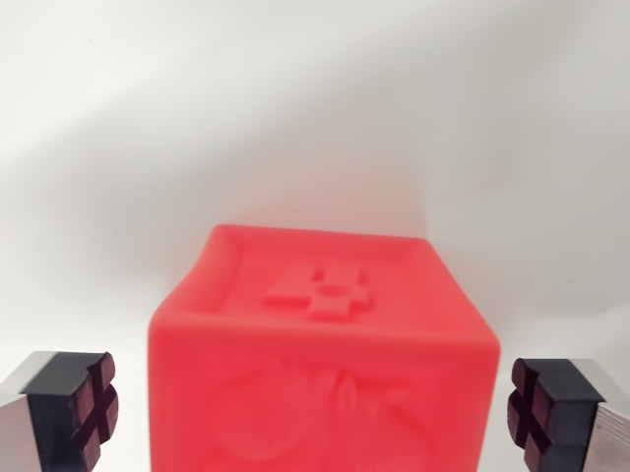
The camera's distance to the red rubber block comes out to 0.078 m.
